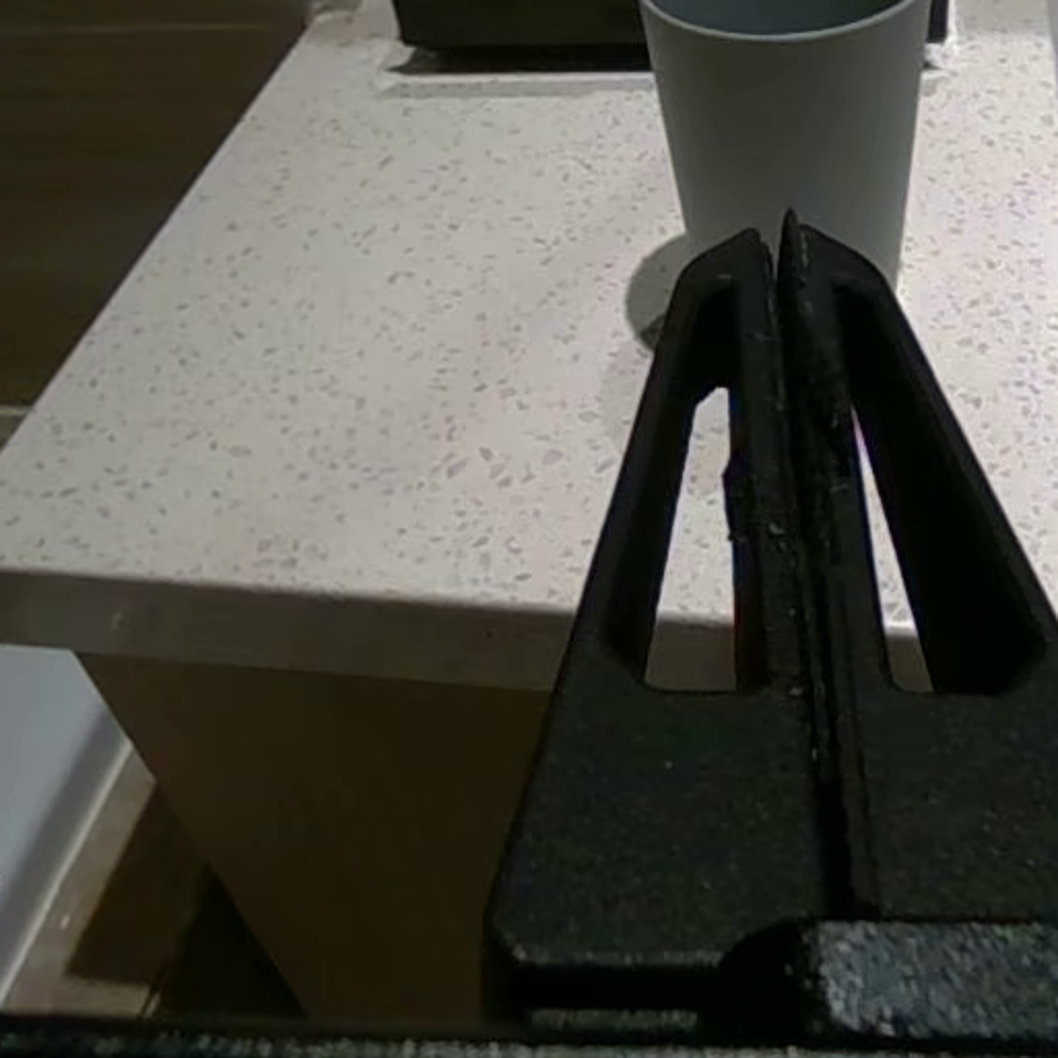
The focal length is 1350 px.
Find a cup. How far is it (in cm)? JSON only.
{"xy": [788, 69], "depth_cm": 32.7}
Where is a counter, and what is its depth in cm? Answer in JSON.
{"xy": [417, 267], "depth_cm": 44.6}
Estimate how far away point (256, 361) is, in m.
0.416
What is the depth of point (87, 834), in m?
0.572
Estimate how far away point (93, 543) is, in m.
0.366
